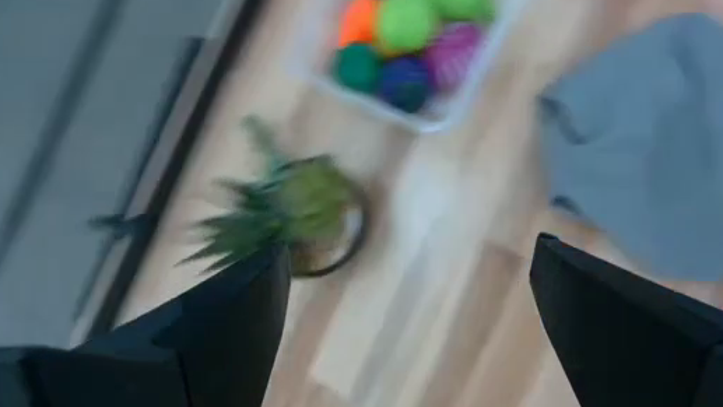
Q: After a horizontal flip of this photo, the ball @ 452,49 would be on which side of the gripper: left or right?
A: left
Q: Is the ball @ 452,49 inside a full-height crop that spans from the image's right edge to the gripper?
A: yes
